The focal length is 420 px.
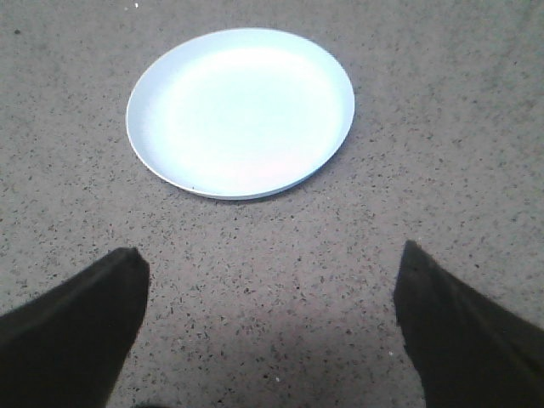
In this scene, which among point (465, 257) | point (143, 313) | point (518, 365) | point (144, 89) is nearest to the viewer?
point (518, 365)

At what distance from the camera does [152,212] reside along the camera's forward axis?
0.31m

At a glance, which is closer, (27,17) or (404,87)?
(404,87)

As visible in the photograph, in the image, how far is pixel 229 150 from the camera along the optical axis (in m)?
0.34

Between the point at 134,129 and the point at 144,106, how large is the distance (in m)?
0.03

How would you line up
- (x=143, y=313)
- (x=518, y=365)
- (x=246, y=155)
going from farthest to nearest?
(x=246, y=155) > (x=143, y=313) > (x=518, y=365)

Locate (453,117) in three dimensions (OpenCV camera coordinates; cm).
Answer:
(14.6, -5.5, 34.0)

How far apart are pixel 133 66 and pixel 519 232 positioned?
351 mm

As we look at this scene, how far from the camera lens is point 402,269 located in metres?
0.11

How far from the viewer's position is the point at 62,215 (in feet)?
1.02

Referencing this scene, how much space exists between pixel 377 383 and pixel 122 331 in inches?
7.39

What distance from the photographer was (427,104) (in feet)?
1.15

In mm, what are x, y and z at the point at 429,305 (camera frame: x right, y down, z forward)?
(35, 27, 93)

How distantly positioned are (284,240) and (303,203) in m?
0.03

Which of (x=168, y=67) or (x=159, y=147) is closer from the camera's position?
(x=159, y=147)

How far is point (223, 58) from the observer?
0.39 metres

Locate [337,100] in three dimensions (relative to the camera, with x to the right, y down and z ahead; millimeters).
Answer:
(54, -70, 345)

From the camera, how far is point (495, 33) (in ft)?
1.29

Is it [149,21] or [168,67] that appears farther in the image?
[149,21]

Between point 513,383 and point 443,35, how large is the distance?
0.39 meters

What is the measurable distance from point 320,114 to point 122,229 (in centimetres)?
18.0

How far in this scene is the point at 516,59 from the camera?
0.37m

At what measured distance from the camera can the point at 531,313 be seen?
25.3 centimetres
